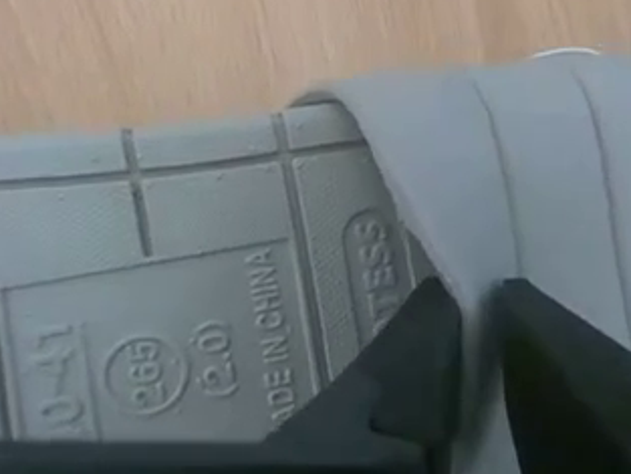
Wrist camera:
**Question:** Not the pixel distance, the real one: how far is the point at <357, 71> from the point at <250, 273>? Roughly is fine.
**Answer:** Roughly 9 cm in a straight line.

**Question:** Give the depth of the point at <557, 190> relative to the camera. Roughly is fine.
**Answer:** It's roughly 12 cm from the lens.

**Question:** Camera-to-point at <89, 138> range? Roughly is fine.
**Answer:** 12 cm, roughly.

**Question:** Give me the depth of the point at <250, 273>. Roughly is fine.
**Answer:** It's about 12 cm away.

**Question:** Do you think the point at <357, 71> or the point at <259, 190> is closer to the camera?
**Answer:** The point at <259, 190> is the nearer one.

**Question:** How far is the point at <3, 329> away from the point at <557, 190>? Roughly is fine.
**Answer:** The distance is about 10 cm.

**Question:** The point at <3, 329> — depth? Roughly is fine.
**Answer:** About 11 cm from the camera.

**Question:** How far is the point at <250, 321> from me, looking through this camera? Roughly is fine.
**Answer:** Close to 12 cm.

